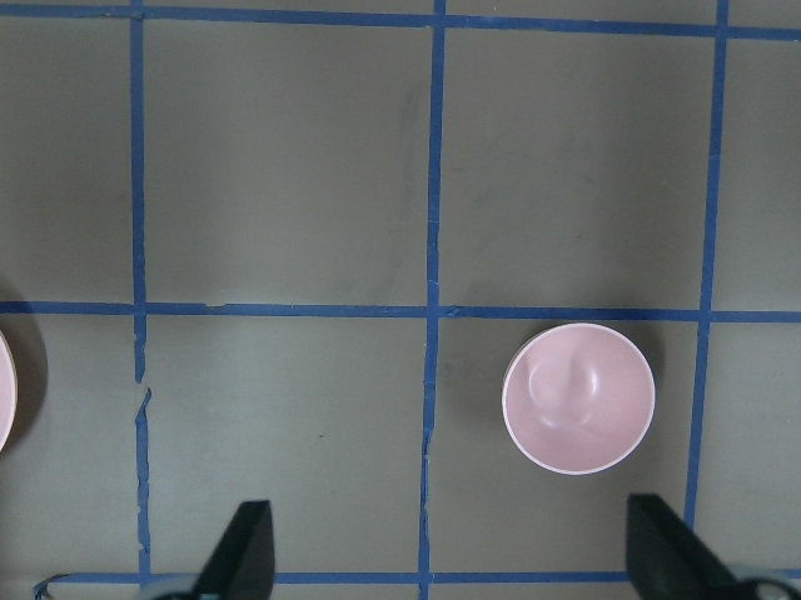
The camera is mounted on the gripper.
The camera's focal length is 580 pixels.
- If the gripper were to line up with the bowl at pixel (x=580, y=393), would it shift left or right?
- The bowl at pixel (x=580, y=393) lies to the gripper's right.
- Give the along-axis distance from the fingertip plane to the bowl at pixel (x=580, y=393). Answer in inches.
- The forward distance from the fingertips along the gripper's axis to the bowl at pixel (x=580, y=393) is 13.2 in.
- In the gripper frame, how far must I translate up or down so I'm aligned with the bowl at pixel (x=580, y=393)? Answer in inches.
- The up/down move of the end effector in its own frame that lines it up with the bowl at pixel (x=580, y=393) is 2.2 in down.
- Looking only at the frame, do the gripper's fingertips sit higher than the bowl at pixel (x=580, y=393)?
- No.
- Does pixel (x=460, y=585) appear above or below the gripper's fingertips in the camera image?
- In the camera image, pixel (x=460, y=585) is below the gripper's fingertips.
